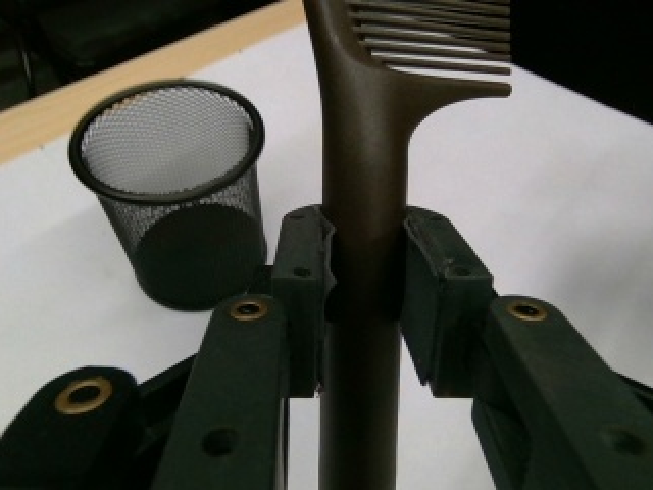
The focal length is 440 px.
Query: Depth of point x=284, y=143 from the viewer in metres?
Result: 0.359
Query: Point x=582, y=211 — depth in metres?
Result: 0.329
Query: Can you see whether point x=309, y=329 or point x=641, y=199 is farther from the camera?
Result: point x=641, y=199
